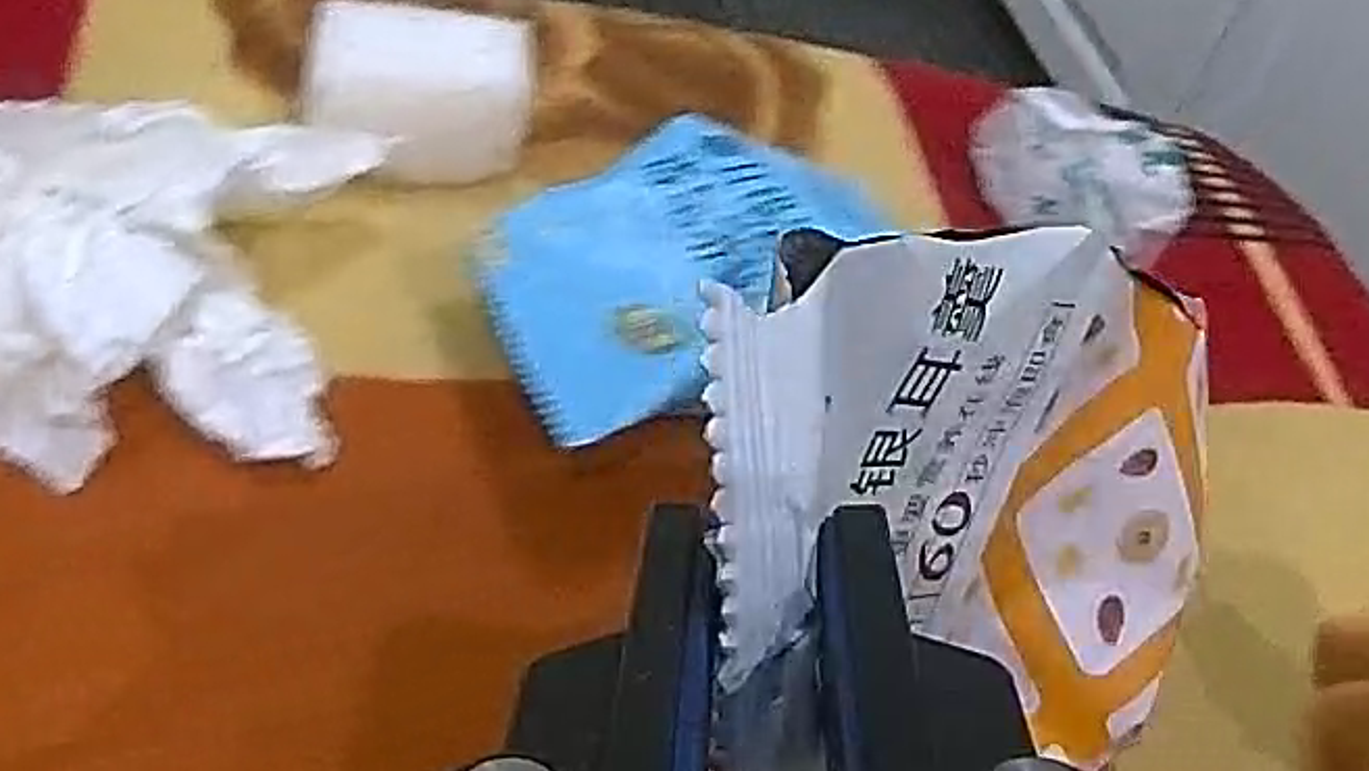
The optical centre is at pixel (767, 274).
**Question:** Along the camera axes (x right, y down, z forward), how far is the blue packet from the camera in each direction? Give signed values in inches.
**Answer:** (-0.9, 0.3, 11.0)

